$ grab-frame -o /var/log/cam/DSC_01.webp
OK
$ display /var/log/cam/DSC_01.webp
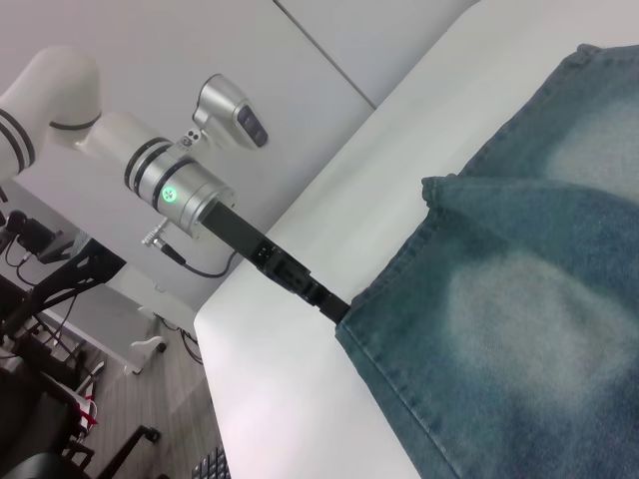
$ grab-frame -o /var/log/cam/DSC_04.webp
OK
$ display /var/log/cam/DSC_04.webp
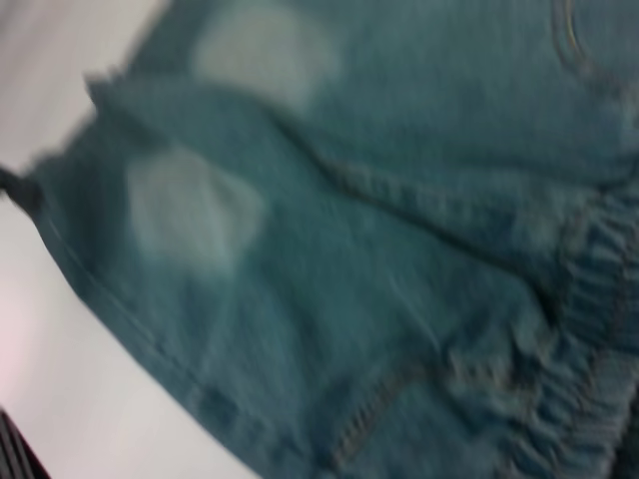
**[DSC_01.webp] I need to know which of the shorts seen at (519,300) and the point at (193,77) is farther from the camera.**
the point at (193,77)

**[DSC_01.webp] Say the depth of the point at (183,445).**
2.046 metres

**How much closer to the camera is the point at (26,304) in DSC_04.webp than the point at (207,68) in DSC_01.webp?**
0.245 metres

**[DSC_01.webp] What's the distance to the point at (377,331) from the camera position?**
0.494 metres

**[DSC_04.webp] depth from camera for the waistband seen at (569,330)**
0.265 metres

